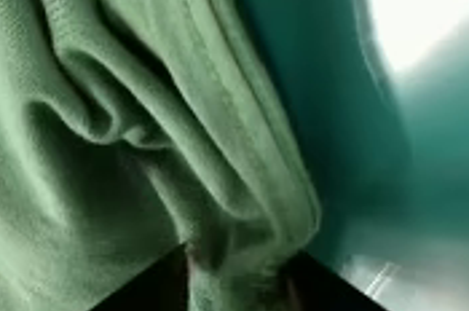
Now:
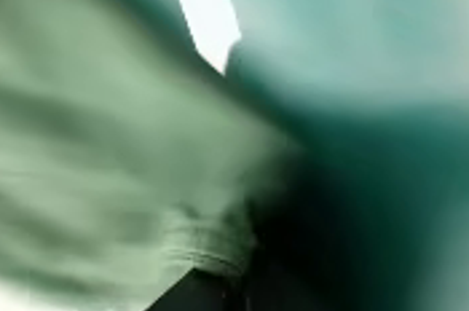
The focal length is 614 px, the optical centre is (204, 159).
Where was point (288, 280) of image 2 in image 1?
on the gripper
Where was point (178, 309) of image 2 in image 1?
on the gripper
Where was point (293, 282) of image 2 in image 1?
on the gripper
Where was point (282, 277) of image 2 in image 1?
on the gripper
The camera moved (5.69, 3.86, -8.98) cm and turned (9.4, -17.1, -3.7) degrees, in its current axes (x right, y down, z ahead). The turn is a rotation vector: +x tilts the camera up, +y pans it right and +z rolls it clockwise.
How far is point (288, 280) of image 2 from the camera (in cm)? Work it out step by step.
Same point in image 1: it moves with the camera, so can't triangulate
Depth ≈ 13.7 cm
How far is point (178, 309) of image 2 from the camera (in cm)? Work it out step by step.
Same point in image 1: it moves with the camera, so can't triangulate
Depth ≈ 12.3 cm
